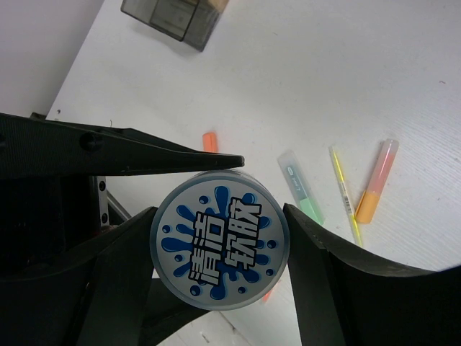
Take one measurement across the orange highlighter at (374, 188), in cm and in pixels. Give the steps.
Physical span ≈ 11.8 cm
Endpoints: (360, 223), (394, 140)
Span in pixels = √((394 − 360)² + (223 − 140)²) = 90 px
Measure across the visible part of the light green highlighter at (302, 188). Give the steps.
Physical span ≈ 2.6 cm
Endpoints: (292, 193), (308, 186)
Span in pixels = √((308 − 292)² + (193 − 186)²) = 17 px
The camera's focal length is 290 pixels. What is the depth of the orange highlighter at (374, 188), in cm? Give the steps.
Depth = focal length × physical span / span in pixels = 290 × 11.8 / 90 = 38.0 cm
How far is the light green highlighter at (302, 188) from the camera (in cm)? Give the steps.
Depth = focal length × physical span / span in pixels = 290 × 2.6 / 17 = 44.4 cm
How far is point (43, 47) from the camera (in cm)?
61.5
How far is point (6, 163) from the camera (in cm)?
9.1
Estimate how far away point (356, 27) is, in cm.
40.7
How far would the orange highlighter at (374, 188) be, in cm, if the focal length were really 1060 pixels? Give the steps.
Depth = focal length × physical span / span in pixels = 1060 × 11.8 / 90 = 139.0 cm
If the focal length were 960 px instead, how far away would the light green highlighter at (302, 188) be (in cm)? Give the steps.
Depth = focal length × physical span / span in pixels = 960 × 2.6 / 17 = 146.8 cm
